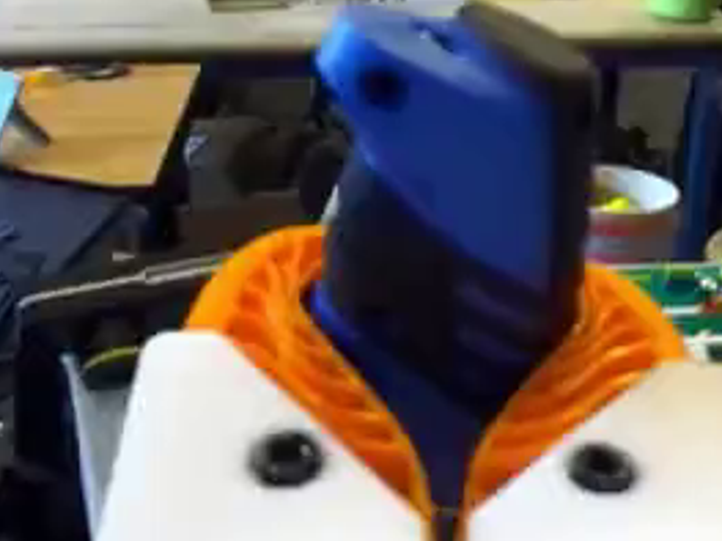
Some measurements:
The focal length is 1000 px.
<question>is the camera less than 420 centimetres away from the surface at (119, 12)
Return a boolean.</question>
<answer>True</answer>
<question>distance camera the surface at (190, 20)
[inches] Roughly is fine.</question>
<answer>The camera is 91 inches from the surface at (190, 20).</answer>
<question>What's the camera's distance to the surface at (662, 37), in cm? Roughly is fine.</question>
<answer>Roughly 215 centimetres from the viewpoint.</answer>
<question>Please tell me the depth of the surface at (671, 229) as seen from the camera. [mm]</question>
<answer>Roughly 1047 millimetres from the viewpoint.</answer>
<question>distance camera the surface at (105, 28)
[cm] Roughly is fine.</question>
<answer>223 centimetres or so.</answer>
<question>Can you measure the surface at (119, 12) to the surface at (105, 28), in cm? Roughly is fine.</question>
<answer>Close to 14 centimetres.</answer>
